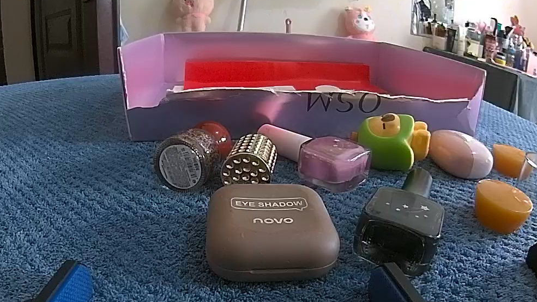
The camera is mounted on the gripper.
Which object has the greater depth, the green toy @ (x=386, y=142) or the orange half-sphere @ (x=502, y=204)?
The green toy
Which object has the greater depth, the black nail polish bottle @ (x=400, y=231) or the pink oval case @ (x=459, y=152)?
The pink oval case
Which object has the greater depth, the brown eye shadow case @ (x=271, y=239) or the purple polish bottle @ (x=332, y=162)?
The purple polish bottle
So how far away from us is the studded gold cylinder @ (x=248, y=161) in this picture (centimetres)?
Roughly 16.3 cm
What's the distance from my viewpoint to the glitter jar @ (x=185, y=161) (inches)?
Roughly 6.7 in
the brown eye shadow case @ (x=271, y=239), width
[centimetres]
Roughly 4.7 cm
